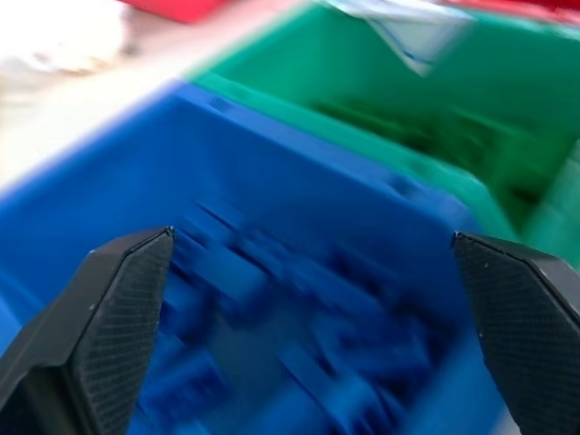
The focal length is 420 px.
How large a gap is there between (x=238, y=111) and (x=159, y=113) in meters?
0.04

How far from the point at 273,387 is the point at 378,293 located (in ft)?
0.19

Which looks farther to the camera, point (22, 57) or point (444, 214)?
point (22, 57)

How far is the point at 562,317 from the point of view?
64mm

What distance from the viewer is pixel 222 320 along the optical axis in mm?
194

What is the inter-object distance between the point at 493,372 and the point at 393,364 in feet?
0.25

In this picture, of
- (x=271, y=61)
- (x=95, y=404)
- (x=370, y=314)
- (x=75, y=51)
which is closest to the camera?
(x=95, y=404)

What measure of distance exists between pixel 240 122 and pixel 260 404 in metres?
0.12

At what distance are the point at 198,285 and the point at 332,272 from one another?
0.07m

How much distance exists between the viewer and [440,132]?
241 mm

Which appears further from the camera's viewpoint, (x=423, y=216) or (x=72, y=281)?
(x=423, y=216)

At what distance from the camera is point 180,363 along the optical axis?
0.18 meters

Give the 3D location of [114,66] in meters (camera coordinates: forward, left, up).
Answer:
(0.389, 0.167, 0.143)

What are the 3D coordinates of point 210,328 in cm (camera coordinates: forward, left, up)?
(19.2, 3.7, -5.1)

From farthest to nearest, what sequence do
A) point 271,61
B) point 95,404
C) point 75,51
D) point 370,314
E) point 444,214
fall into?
point 75,51, point 271,61, point 370,314, point 444,214, point 95,404

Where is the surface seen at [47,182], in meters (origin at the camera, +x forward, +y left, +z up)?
(0.164, 0.097, 0.014)

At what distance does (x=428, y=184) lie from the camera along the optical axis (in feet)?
0.45

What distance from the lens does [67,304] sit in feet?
0.21

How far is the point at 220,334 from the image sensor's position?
189 millimetres

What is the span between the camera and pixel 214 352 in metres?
0.18

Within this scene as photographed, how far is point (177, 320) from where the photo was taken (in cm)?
19.3

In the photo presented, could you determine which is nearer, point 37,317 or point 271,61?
point 37,317
